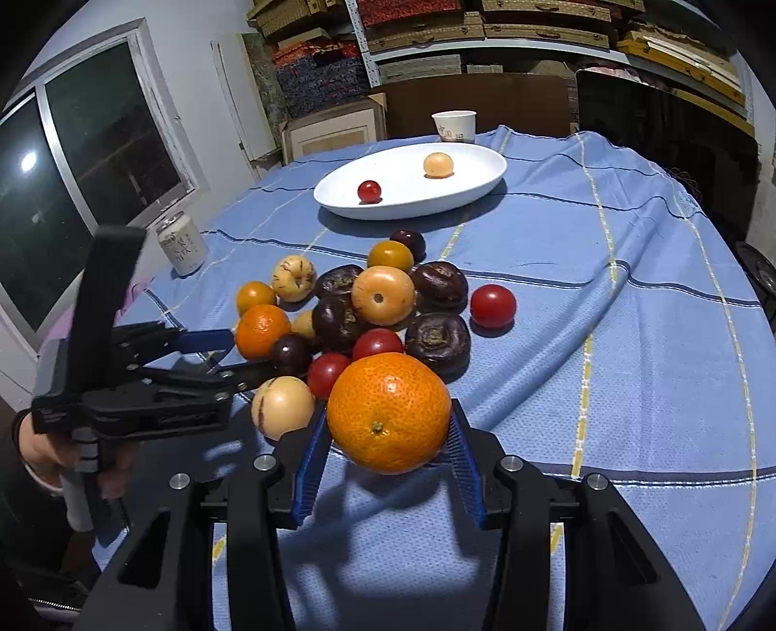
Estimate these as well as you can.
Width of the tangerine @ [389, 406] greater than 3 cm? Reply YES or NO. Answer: YES
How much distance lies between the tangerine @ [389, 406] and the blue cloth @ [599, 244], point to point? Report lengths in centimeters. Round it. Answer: 27
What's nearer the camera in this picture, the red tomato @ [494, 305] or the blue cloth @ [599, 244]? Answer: red tomato
